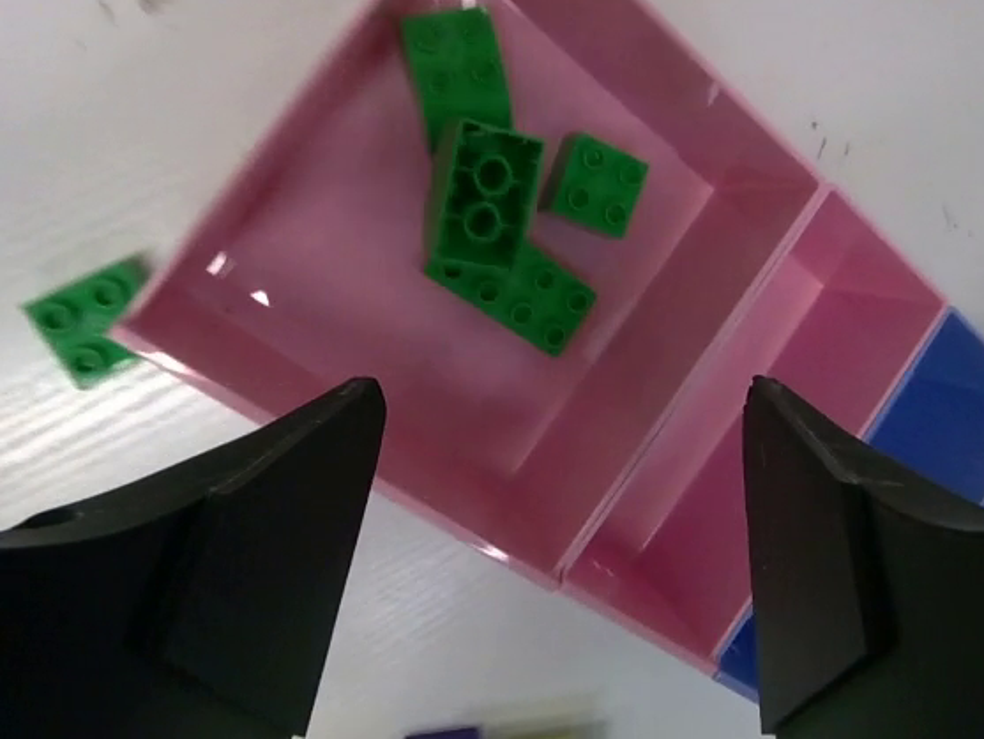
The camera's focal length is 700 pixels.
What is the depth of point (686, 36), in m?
0.294
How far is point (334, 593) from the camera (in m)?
0.121
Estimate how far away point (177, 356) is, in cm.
18.7
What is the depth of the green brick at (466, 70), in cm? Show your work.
Physical size ≈ 3.3 cm
Edge pixels: (413, 85), (502, 61)
Apparent size = √((502 − 413)² + (85 − 61)²) = 92 px
Distance from the camera = focal length × physical size / apparent size = 700 × 3.3 / 92 = 25.1 cm
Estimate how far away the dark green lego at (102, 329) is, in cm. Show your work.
Physical size ≈ 3.0 cm
Edge pixels: (80, 280), (120, 367)
Apparent size = √((120 − 80)² + (367 − 280)²) = 96 px
Distance from the camera = focal length × physical size / apparent size = 700 × 3.0 / 96 = 21.9 cm
